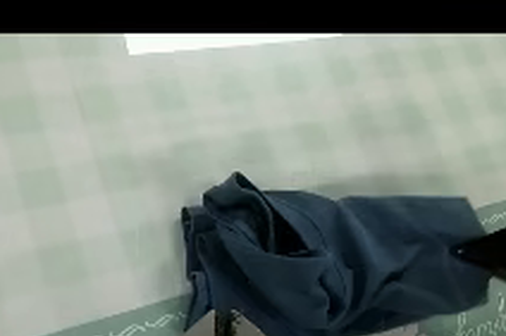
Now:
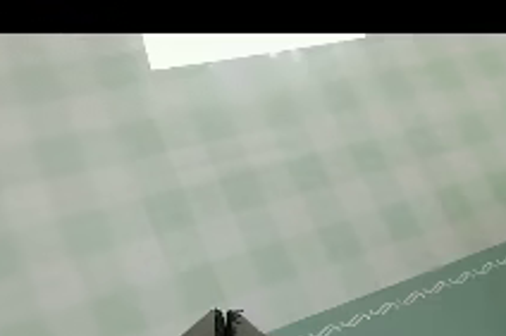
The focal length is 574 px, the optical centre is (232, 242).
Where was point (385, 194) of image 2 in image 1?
[322, 170]
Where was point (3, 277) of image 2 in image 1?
out of view
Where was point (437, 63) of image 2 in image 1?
[381, 54]
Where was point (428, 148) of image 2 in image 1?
[366, 132]
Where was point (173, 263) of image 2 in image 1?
[118, 219]
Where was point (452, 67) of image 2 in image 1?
[394, 59]
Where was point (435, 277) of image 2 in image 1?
hidden
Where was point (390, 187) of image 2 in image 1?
[327, 164]
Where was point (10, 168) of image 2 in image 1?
out of view
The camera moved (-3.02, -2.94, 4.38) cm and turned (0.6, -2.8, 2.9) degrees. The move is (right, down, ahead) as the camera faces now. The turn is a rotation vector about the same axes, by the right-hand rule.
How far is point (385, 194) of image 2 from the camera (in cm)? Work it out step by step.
Match in image 1: (322, 170)
Lens distortion: small
Corrected for the turn = (322, 170) rotated by (-0.6, 2.8, -2.9) degrees = (347, 170)
Parallax in x = 347 - 385 = -38 px
Pixels from centre = 347 - 232 = 115 px
Depth = (focal length × move right - pixels from centre × move ahead) / parallax = (574 × (-3.02) - 115 × 4.38) / (-38) = (-1733.48 - 503.7) / (-38) = -2237.18 / (-38) = 58.9 cm
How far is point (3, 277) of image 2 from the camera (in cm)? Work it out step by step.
Match in image 1: out of view, so can't triangulate
Depth by eye ≈ 46.2 cm
